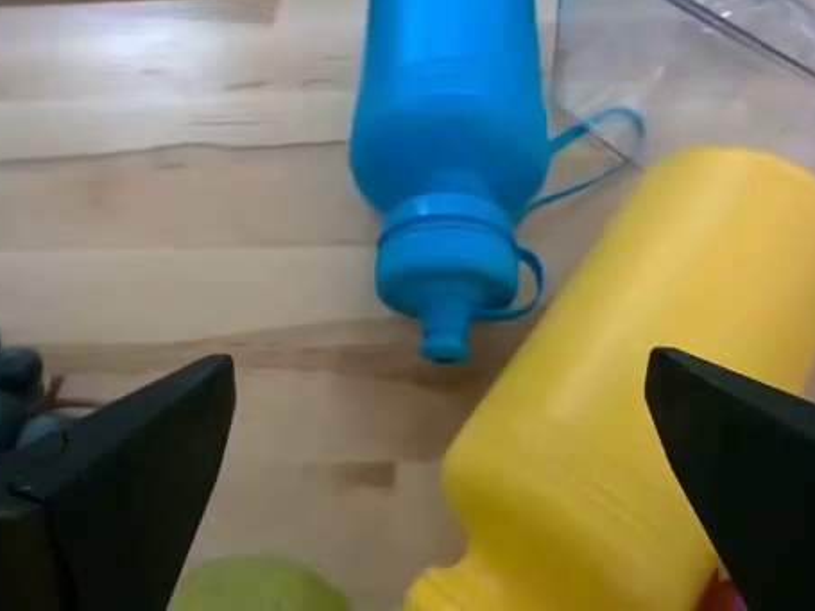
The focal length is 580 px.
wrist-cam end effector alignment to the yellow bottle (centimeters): right 7.6, up 0.2
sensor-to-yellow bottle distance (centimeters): 16.1
